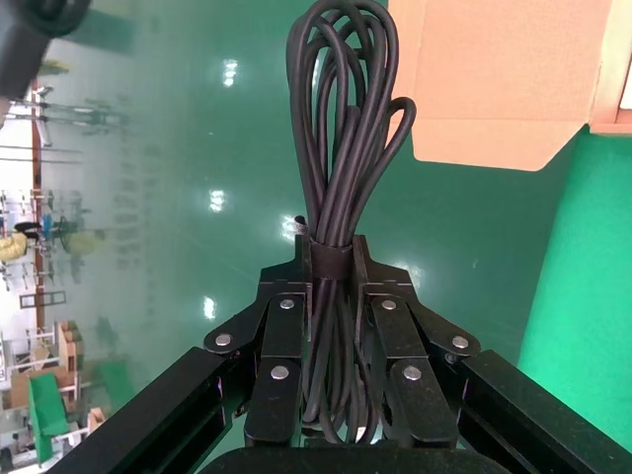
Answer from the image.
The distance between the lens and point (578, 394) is 41.5 cm.
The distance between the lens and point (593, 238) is 39.8 cm.
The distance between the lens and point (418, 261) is 54.4 cm.
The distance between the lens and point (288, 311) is 11.9 cm.
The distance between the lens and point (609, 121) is 36.7 cm.
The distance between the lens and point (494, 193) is 46.6 cm.
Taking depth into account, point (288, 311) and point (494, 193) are 40.6 cm apart.
